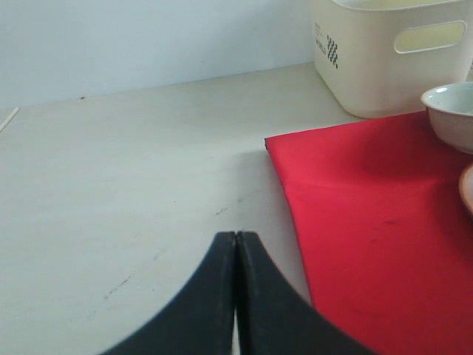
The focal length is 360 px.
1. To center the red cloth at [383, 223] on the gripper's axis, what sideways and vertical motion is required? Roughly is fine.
right 128 millimeters and down 93 millimeters
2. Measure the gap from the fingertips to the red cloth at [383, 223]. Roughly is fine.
241 millimeters
